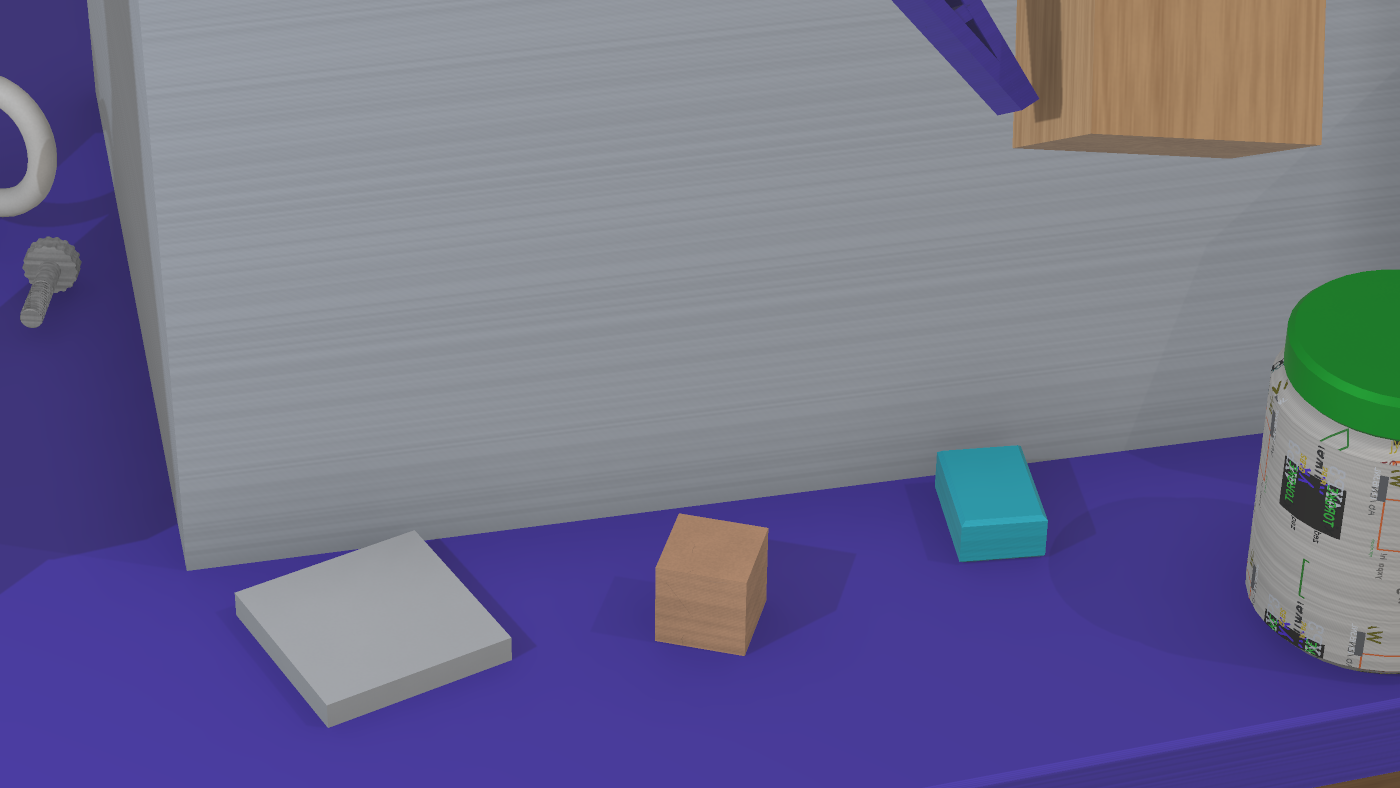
[INFO] the block at 990,503 z-depth: 1162 millimeters
[INFO] the tile at 372,628 depth estimate: 1119 millimeters
[INFO] camera-to-surface at 427,358 distance: 1130 millimeters
[INFO] farther target (the surface at 591,82, the bolt at 47,275): The bolt at 47,275
